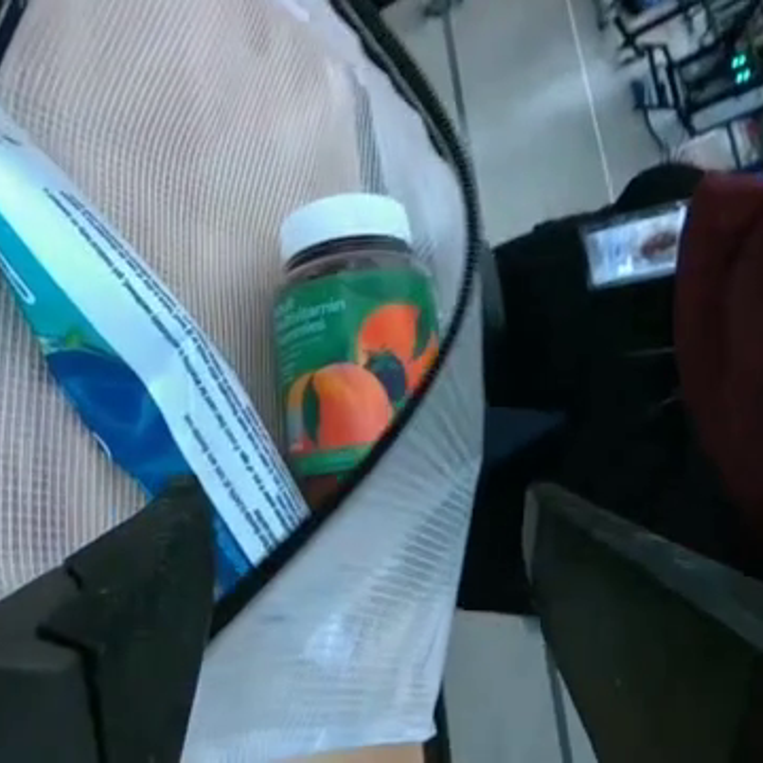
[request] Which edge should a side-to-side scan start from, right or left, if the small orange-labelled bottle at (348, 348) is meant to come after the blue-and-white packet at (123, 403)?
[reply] Left.
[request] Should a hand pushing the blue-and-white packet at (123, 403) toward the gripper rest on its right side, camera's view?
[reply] No.
